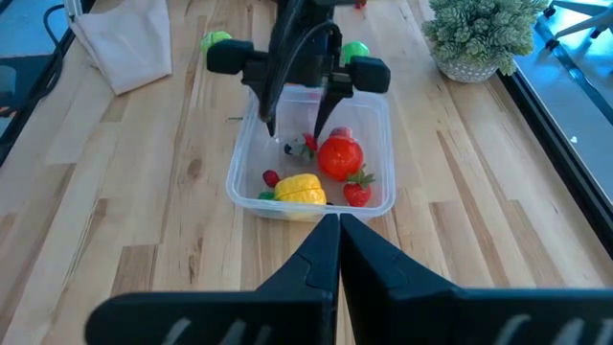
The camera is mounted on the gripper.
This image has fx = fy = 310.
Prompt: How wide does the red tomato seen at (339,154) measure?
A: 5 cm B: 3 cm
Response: A

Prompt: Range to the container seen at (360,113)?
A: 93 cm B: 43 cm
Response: B

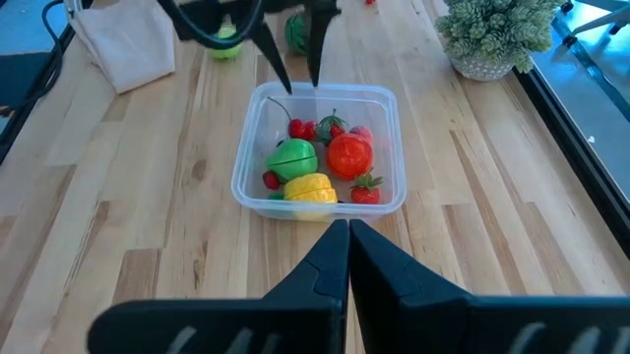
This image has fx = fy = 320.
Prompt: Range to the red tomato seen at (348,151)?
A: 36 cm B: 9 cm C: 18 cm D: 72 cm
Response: A

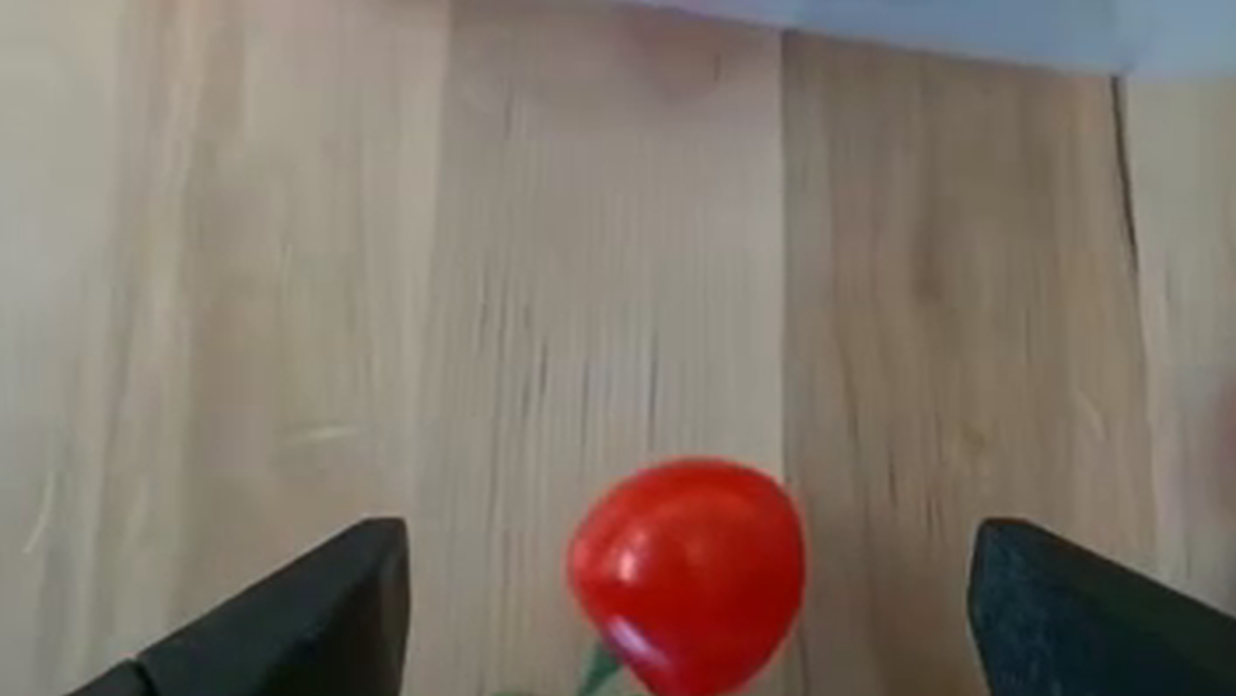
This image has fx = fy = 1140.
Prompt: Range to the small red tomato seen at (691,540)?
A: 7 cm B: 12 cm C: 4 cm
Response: B

